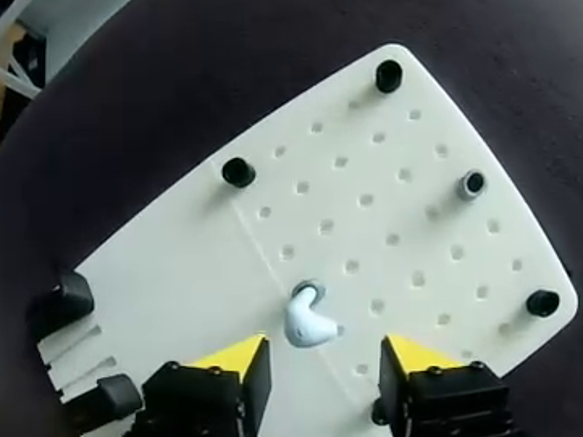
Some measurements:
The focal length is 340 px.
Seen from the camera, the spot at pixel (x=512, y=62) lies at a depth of 14 centimetres.
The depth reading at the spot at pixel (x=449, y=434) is 6 centimetres.
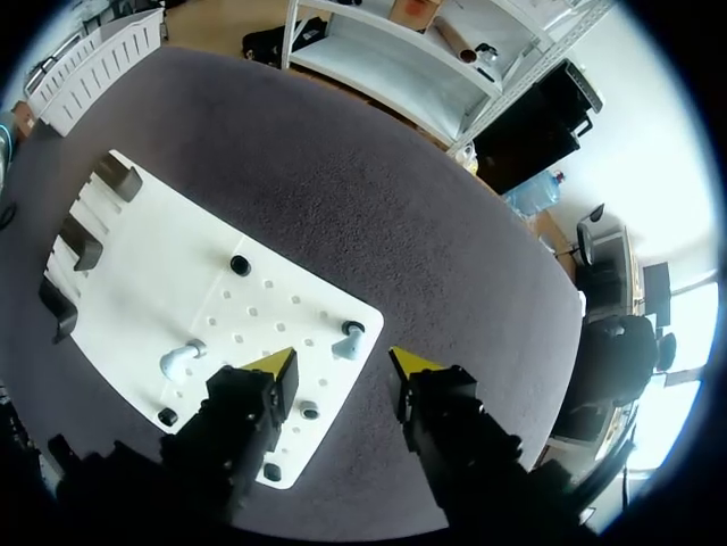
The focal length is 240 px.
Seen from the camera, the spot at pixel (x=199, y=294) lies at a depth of 13 centimetres.
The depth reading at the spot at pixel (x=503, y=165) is 113 centimetres.
